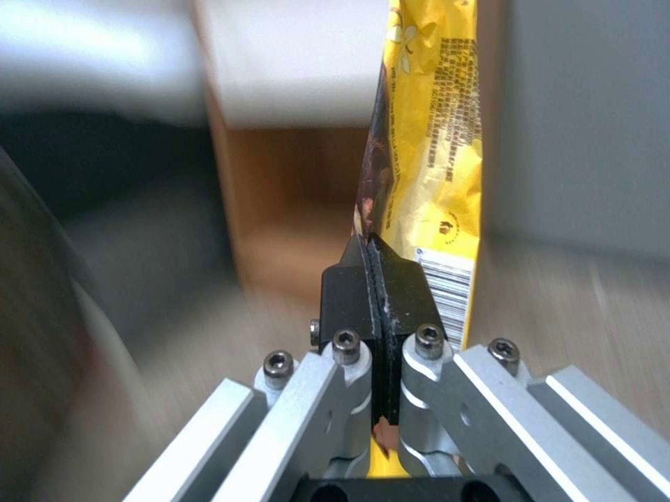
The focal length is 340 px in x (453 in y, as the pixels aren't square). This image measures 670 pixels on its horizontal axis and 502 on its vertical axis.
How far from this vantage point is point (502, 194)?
2.157 feet

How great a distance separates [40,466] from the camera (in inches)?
14.84

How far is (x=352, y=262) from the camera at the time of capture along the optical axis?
5.33 inches
